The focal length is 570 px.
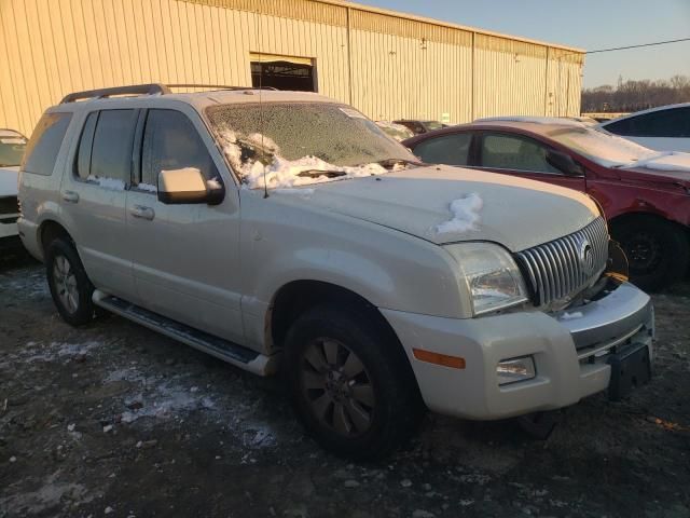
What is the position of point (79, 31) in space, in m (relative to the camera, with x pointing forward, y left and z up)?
(13.19, 6.12, 5.23)

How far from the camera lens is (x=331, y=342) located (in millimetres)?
2730

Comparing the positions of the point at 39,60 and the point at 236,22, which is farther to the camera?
the point at 236,22

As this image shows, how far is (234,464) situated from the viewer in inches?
113

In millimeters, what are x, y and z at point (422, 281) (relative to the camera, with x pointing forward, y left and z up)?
(2334, -314, -90)

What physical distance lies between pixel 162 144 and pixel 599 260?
272 cm

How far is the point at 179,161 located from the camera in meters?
3.49

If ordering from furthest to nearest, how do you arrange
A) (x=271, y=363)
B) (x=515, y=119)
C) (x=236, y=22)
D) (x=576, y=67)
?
(x=576, y=67) > (x=236, y=22) > (x=515, y=119) > (x=271, y=363)

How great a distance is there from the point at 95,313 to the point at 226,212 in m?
2.51

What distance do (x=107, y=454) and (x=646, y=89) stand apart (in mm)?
68406

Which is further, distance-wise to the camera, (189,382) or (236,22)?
(236,22)

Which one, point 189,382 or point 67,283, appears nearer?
point 189,382

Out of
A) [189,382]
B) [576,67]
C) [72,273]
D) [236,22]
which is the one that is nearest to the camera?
[189,382]

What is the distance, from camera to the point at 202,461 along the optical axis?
9.60 feet

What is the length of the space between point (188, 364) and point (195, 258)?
1111 mm

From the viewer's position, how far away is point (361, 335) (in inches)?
101

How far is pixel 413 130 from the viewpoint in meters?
16.0

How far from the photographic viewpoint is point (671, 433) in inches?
116

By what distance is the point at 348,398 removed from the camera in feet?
9.00

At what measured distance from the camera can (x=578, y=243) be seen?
2.84 m

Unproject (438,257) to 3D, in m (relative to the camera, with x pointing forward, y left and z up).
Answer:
(2.32, -0.38, 0.01)

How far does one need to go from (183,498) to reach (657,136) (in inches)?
309

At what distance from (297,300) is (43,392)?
203 cm
